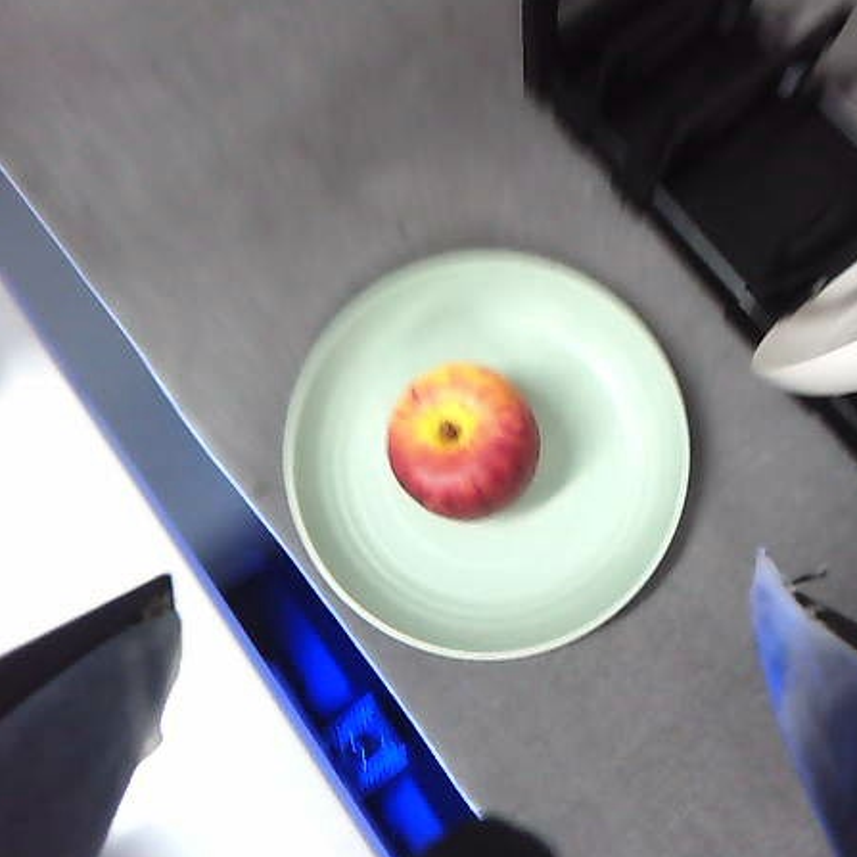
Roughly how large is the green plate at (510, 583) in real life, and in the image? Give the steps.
Actual span ≈ 20.7 cm
Edge pixels: (486, 252), (486, 658)
Span in the image = 658 - 252 = 406 px
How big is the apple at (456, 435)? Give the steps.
Actual span ≈ 7.1 cm
Edge pixels: (408, 387), (517, 496)
Span in the image = √((517 - 408)² + (496 - 387)²) = 154 px
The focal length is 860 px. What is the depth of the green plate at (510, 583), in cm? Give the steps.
Depth = focal length × actual span / span in the image = 860 × 20.7 / 406 = 43.8 cm
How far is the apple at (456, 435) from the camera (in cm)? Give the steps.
Depth = focal length × actual span / span in the image = 860 × 7.1 / 154 = 39.6 cm
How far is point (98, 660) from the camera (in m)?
0.103
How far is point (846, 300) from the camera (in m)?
0.351
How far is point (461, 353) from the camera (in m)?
0.461
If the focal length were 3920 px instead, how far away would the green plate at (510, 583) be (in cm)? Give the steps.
Depth = focal length × actual span / span in the image = 3920 × 20.7 / 406 = 199.9 cm
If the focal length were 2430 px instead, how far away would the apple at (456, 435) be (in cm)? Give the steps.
Depth = focal length × actual span / span in the image = 2430 × 7.1 / 154 = 112.0 cm
